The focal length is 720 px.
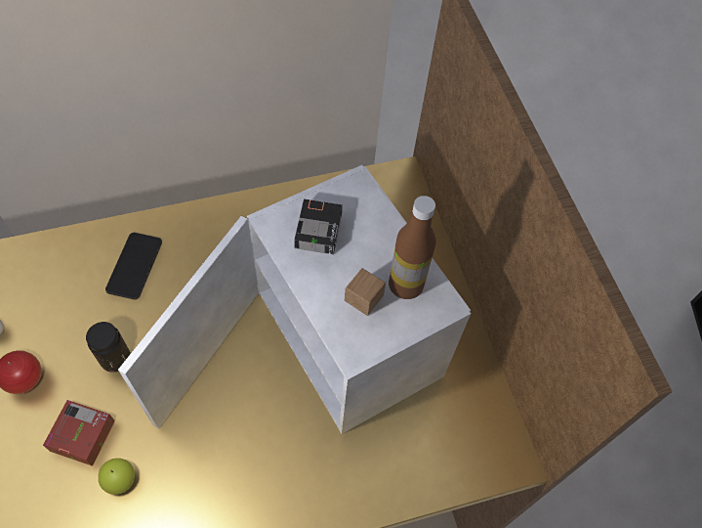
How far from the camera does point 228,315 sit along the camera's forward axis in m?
1.410

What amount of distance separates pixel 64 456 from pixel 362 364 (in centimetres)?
60.4

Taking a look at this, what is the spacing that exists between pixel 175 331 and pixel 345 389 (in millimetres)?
303

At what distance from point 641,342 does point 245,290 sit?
76.2 cm

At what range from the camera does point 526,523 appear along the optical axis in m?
2.107

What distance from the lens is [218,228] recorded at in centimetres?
158.9

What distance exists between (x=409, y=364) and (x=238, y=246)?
0.367m

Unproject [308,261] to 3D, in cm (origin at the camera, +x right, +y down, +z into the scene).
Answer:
(-7.3, -0.4, 122.9)

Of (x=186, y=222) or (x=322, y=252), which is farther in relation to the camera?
(x=186, y=222)

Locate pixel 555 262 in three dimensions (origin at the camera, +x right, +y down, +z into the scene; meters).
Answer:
(0.316, -0.002, 1.122)

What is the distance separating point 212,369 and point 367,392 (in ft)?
1.162

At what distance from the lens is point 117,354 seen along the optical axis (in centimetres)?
135.5

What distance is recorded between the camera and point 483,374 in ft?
4.736

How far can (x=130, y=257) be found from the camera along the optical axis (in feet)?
5.025

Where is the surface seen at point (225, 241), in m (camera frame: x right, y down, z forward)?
(-0.217, -0.039, 1.242)

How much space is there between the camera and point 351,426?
1366mm

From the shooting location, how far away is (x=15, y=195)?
188.7 centimetres

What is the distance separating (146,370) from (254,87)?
2.873 feet

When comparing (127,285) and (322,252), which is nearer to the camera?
(322,252)

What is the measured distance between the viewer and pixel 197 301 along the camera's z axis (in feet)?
4.062
